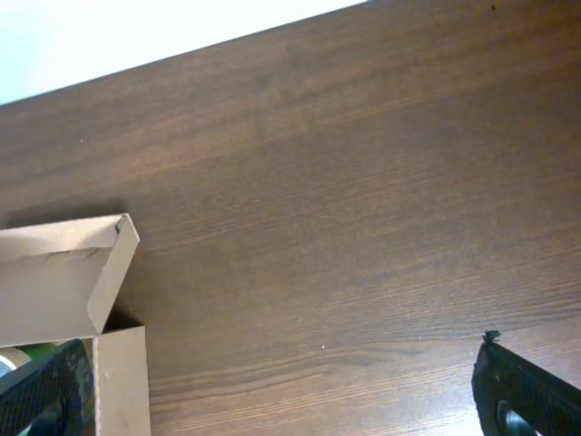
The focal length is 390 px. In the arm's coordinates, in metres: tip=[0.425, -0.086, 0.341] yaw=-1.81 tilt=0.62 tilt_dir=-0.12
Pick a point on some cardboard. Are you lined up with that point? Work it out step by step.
Cardboard: at (22, 290)
Going straight down, the gripper lands at: (311, 306)
Gap right in the image ≈ -0.316 m
Gap up in the image ≈ 0.017 m
Image right, in the arm's axes = (cos(yaw), sin(yaw)) = (cos(-1.81), sin(-1.81)) = (-0.237, -0.972)
Image up, in the arm's axes = (-sin(yaw), cos(yaw)) = (0.972, -0.237)
Move = gap right × image right + gap up × image up = -0.316 × (-0.237, -0.972) + 0.017 × (0.972, -0.237) = (0.091, 0.303) m
Target = tip + move = (0.425, -0.086) + (0.091, 0.303) = (0.516, 0.217) m
Distance to move = √(0.091² + 0.303²) = 0.316 m
Lined up (within 0.02 m)? 0.316 ≥ 0.02, so no
